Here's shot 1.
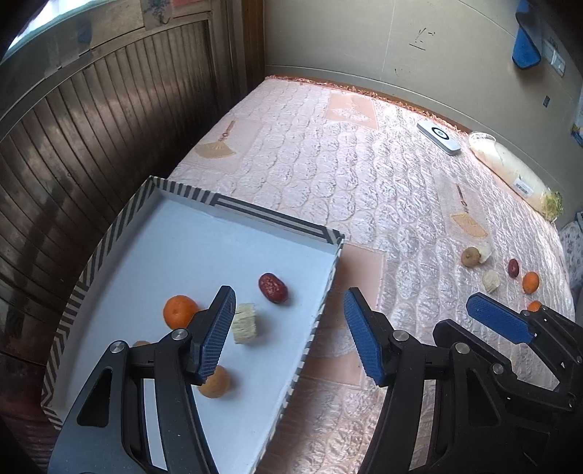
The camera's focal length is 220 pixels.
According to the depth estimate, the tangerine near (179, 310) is 156mm from the camera.
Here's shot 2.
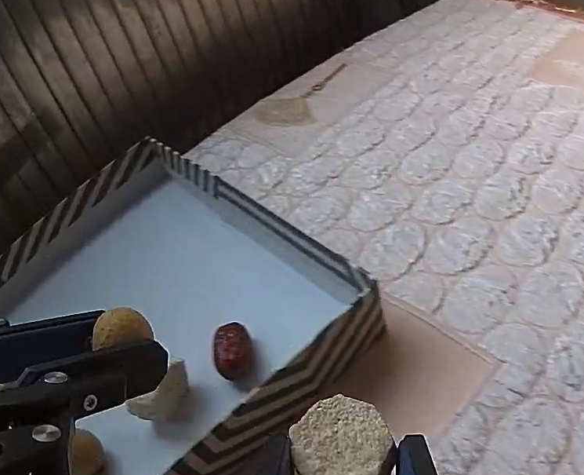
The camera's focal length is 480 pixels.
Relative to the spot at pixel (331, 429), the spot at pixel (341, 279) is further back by 101mm.
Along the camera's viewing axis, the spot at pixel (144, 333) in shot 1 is 166mm out.
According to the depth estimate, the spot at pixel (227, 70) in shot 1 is 477mm from the camera.
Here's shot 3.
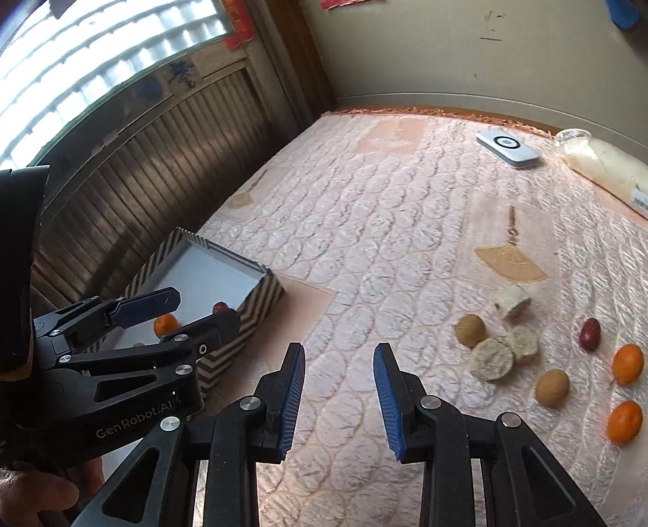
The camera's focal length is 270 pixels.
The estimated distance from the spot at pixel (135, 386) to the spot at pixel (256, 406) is 51mm.
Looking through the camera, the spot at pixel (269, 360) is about 221mm away.
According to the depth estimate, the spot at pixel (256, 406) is 74mm from the camera.
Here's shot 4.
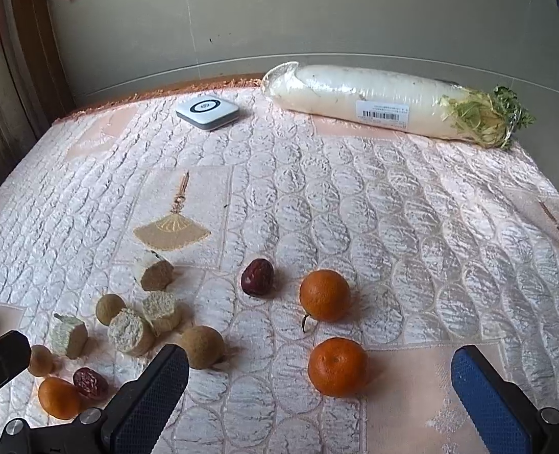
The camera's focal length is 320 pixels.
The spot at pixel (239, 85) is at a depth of 493mm.
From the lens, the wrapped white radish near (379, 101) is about 324mm away.
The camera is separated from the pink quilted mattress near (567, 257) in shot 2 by 218mm.
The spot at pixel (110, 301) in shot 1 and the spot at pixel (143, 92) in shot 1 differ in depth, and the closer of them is the spot at pixel (110, 301) in shot 1.
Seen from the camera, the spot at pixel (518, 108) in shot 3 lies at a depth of 450mm.
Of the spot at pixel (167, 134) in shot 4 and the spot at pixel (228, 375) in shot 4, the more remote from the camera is the spot at pixel (167, 134) in shot 4.
